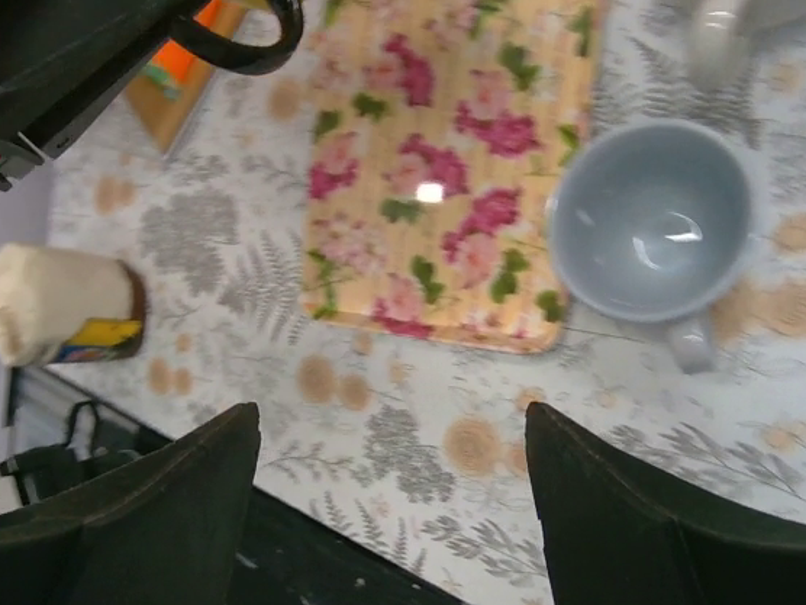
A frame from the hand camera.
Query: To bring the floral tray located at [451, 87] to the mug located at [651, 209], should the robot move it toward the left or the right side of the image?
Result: right
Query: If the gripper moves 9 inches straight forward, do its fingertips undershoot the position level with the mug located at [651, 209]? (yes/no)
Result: no
